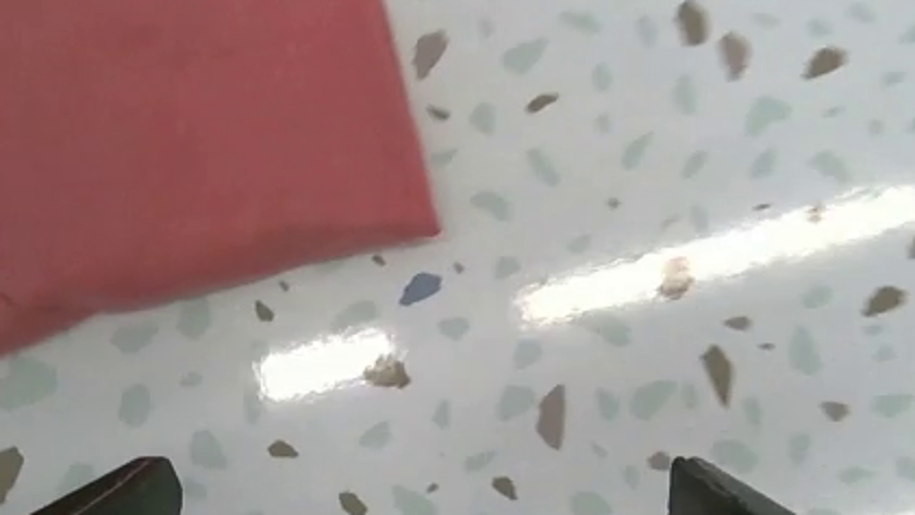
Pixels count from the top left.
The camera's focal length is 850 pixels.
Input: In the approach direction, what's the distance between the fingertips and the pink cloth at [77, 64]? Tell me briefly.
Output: About 25.3cm.
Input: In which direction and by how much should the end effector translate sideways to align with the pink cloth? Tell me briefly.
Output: Around 16.0cm left.
